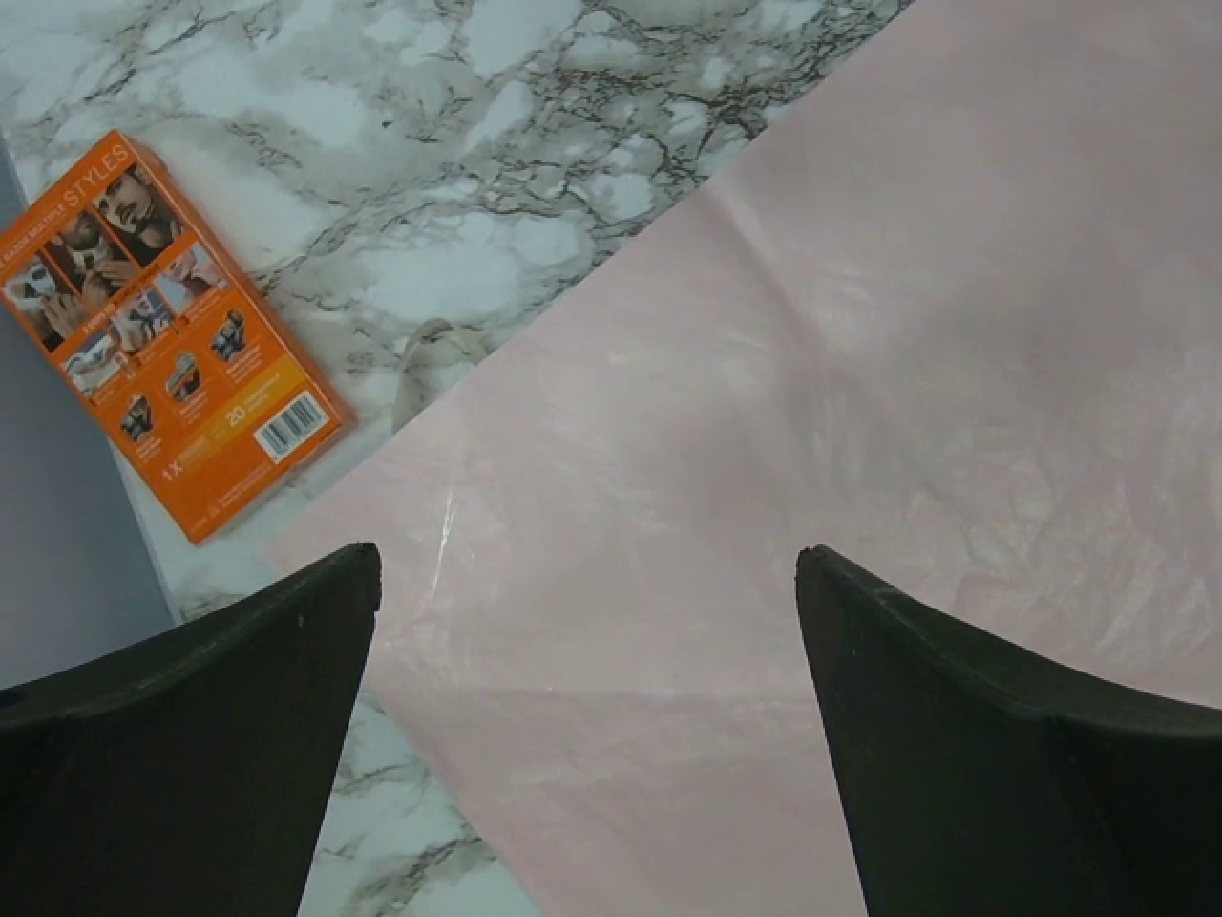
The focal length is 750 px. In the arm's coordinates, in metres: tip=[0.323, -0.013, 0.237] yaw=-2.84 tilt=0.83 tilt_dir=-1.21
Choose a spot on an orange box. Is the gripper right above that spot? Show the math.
Orange box: pixel (121, 281)
Where the gripper would land: (632, 485)
Error right in the image: about -0.242 m
Error up in the image: about 0.098 m
Image right, in the arm's axes = (cos(yaw), sin(yaw)) = (cos(-2.84), sin(-2.84)) = (-0.955, -0.297)
Image up, in the arm's axes = (-sin(yaw), cos(yaw)) = (0.297, -0.955)
Move = error right * image right + error up * image up = -0.242 * (-0.955, -0.297) + 0.098 * (0.297, -0.955) = (0.260, -0.022) m
New position = tip + move = (0.323, -0.013) + (0.260, -0.022) = (0.583, -0.035) m
Length of the move = sqrt(0.260^2 + (-0.022)^2) = 0.261 m
Lined up (within 0.02 m)? 0.261 >= 0.02, so no
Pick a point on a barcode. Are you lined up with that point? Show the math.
Barcode: pixel (302, 419)
Where the gripper would land: (632, 485)
Error right in the image: about -0.154 m
Error up in the image: about 0.032 m
Image right, in the arm's axes = (cos(yaw), sin(yaw)) = (cos(-2.84), sin(-2.84)) = (-0.955, -0.297)
Image up, in the arm's axes = (-sin(yaw), cos(yaw)) = (0.297, -0.955)
Move = error right * image right + error up * image up = -0.154 * (-0.955, -0.297) + 0.032 * (0.297, -0.955) = (0.157, 0.015) m
New position = tip + move = (0.323, -0.013) + (0.157, 0.015) = (0.480, 0.002) m
Length of the move = sqrt(0.157^2 + 0.015^2) = 0.158 m
Lined up (within 0.02 m)? 0.158 >= 0.02, so no
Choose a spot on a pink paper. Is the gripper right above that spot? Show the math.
Pink paper: pixel (919, 342)
Where the gripper would land: (632, 485)
Error right in the image: about 0.136 m
Error up in the image: about 0.067 m
Image right, in the arm's axes = (cos(yaw), sin(yaw)) = (cos(-2.84), sin(-2.84)) = (-0.955, -0.297)
Image up, in the arm's axes = (-sin(yaw), cos(yaw)) = (0.297, -0.955)
Move = error right * image right + error up * image up = 0.136 * (-0.955, -0.297) + 0.067 * (0.297, -0.955) = (-0.110, -0.104) m
New position = tip + move = (0.323, -0.013) + (-0.110, -0.104) = (0.213, -0.117) m
Length of the move = sqrt((-0.110)^2 + (-0.104)^2) = 0.151 m
Lined up (within 0.02 m)? 0.151 >= 0.02, so no
